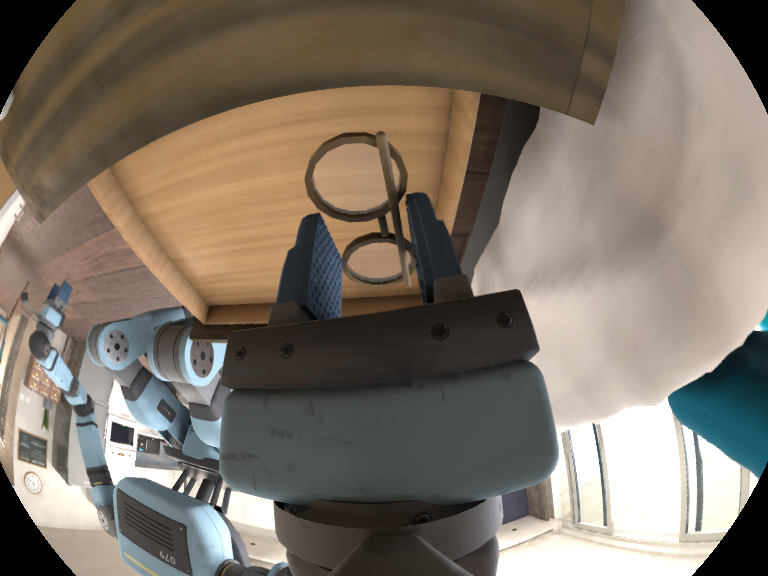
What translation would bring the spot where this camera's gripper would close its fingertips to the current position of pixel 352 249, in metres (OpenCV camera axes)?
(-0.010, 0.009, 0.005)

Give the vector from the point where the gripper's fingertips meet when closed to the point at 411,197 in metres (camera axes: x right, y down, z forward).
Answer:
(0.019, -0.011, -0.020)

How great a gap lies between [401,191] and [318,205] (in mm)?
37

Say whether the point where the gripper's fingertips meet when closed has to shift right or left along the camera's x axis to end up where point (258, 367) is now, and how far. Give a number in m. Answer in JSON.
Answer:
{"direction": "left", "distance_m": 0.030}

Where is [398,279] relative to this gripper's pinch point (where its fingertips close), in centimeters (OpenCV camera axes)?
(1.6, 2.4, 3.1)

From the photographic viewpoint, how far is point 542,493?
263.6 cm

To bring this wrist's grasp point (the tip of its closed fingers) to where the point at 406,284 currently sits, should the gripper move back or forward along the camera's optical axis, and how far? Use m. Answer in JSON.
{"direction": "forward", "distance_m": 0.029}

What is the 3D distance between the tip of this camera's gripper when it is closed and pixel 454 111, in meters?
0.150

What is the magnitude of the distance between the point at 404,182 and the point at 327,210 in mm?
37

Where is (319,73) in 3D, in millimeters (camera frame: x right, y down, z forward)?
(-30, -101, 87)

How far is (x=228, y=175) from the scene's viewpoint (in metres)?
0.214

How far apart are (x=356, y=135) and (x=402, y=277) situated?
9.2 cm

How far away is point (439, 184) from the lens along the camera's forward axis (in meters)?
0.252

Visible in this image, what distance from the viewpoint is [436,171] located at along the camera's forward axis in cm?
23.9

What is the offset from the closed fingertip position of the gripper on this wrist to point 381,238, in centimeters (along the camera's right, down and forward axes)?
(0.6, 0.4, 0.0)

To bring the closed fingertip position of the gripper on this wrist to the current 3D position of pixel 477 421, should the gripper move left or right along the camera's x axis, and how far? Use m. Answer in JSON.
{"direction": "right", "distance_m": 0.028}

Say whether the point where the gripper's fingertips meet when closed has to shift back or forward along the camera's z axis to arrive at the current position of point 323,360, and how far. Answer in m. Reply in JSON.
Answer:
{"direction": "back", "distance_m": 0.063}

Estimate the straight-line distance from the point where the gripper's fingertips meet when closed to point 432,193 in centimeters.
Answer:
16.5

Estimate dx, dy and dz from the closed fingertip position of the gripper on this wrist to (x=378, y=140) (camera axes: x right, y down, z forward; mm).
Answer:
(5, -24, -47)

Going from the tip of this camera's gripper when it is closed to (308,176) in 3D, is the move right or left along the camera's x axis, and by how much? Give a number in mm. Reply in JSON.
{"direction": "left", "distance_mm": 24}
